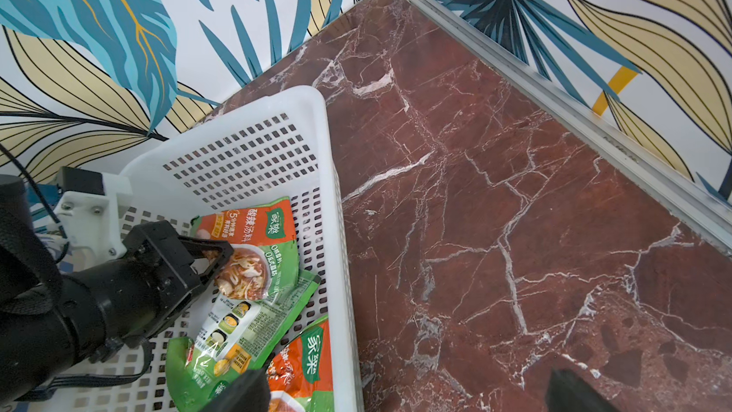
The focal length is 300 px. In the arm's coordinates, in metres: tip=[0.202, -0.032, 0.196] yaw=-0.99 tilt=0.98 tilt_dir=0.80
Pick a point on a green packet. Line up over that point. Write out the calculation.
Green packet: at (244, 327)
Going straight down, the gripper lands at: (471, 383)
Offset right in the image ≈ -0.228 m
Offset up in the image ≈ 0.046 m
Image right, in the arm's axes = (cos(yaw), sin(yaw)) = (cos(-0.99), sin(-0.99)) = (0.549, -0.836)
Image up, in the arm's axes = (-sin(yaw), cos(yaw)) = (0.836, 0.549)
Move = offset right × image right + offset up × image up = -0.228 × (0.549, -0.836) + 0.046 × (0.836, 0.549) = (-0.087, 0.216) m
Target = tip + move = (0.202, -0.032) + (-0.087, 0.216) = (0.115, 0.184) m
Distance to move = √((-0.087)² + 0.216²) = 0.233 m
Lined up before the move (within 0.02 m)? 0.233 ≥ 0.02, so no
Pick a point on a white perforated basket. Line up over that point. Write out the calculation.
White perforated basket: at (256, 156)
Going straight down, the gripper lands at: (471, 383)
Offset right in the image ≈ -0.221 m
Offset up in the image ≈ 0.216 m
Image right, in the arm's axes = (cos(yaw), sin(yaw)) = (cos(-0.99), sin(-0.99)) = (0.549, -0.836)
Image up, in the arm's axes = (-sin(yaw), cos(yaw)) = (0.836, 0.549)
Move = offset right × image right + offset up × image up = -0.221 × (0.549, -0.836) + 0.216 × (0.836, 0.549) = (0.059, 0.303) m
Target = tip + move = (0.202, -0.032) + (0.059, 0.303) = (0.261, 0.271) m
Distance to move = √(0.059² + 0.303²) = 0.309 m
Lined up before the move (within 0.02 m)? 0.309 ≥ 0.02, so no
